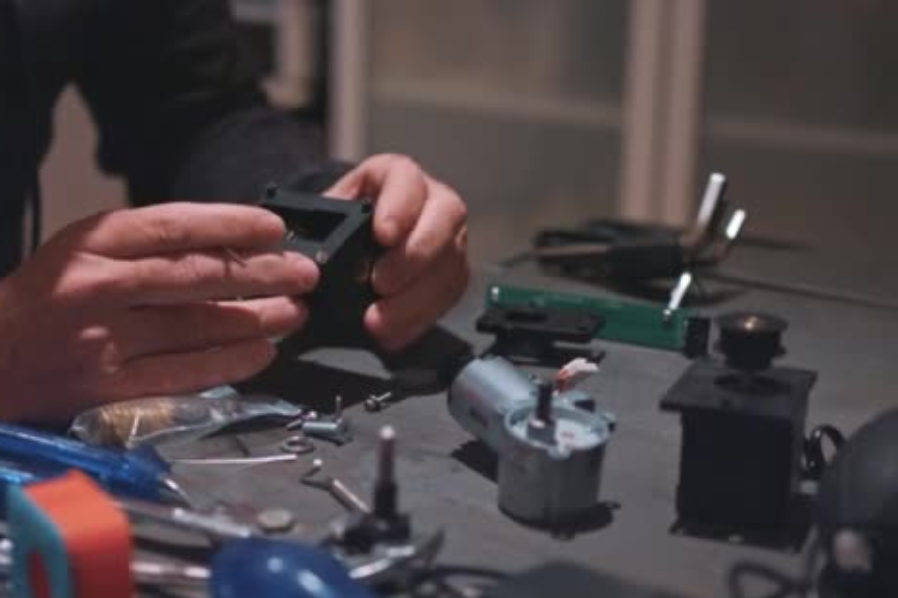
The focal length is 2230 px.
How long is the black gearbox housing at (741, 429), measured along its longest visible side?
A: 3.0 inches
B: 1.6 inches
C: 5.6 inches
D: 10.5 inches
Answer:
A
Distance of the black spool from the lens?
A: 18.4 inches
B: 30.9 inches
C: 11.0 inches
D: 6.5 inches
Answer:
B
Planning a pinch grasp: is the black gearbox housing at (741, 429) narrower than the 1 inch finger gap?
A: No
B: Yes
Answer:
A
